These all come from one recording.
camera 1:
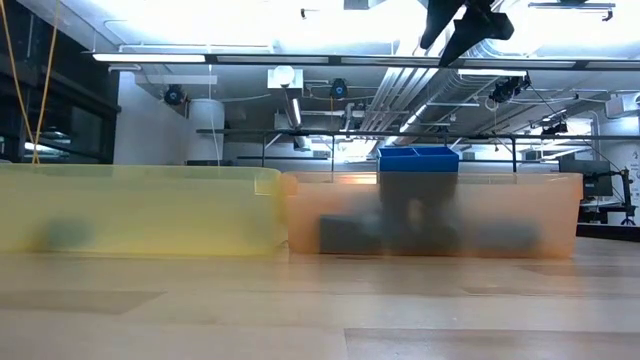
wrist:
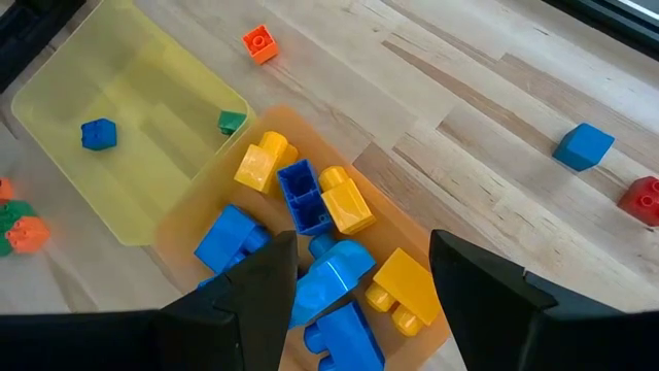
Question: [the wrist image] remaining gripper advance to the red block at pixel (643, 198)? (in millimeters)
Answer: approx. 174 mm

